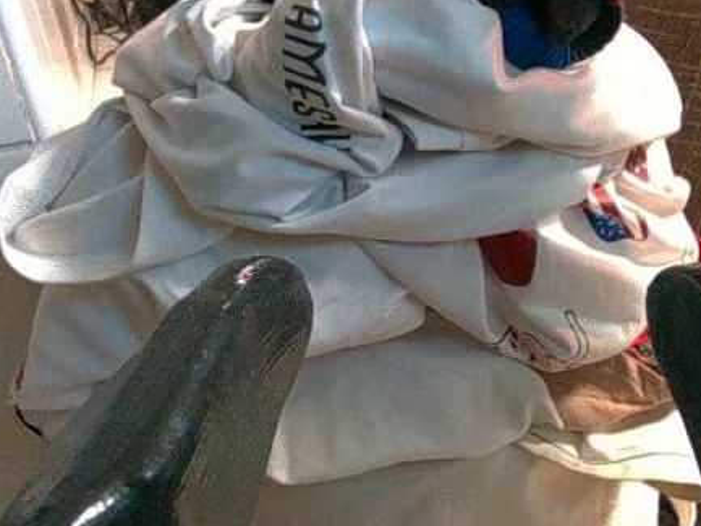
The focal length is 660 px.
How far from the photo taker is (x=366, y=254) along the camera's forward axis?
0.23 m

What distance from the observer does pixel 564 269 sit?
0.24m

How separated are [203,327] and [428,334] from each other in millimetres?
184

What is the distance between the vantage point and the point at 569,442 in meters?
0.27

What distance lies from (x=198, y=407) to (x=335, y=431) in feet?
0.64

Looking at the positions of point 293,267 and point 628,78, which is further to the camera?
point 628,78

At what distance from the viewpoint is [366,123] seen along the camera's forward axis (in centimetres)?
20.0

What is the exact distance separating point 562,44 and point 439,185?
0.217ft

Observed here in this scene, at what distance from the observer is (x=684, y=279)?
0.284 ft

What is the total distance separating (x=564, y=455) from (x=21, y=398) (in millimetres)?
223

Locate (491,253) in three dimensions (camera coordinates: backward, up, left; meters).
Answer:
(-0.245, 0.003, -0.054)

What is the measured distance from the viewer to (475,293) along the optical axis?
0.24 metres

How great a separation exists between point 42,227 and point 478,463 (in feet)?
0.63

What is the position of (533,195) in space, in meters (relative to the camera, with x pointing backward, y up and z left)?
(-0.232, 0.025, -0.067)

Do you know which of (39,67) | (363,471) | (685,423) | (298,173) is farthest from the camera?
(39,67)

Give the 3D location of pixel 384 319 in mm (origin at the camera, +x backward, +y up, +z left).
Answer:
(-239, -21, -13)

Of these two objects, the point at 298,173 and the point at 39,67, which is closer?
the point at 298,173

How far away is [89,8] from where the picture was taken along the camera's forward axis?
26.02 inches

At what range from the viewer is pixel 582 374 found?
27.3 centimetres

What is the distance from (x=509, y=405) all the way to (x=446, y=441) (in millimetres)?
29

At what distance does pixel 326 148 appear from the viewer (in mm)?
208

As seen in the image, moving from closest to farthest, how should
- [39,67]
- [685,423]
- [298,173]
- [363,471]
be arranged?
[685,423] < [298,173] < [363,471] < [39,67]
